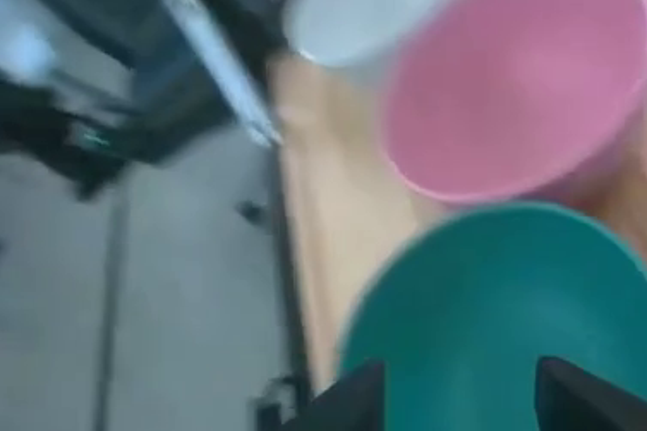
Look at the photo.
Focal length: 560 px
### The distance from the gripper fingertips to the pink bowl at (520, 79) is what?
Approximately 11.0in

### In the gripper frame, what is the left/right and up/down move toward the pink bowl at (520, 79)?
Right: 2.3in, up: 2.0in

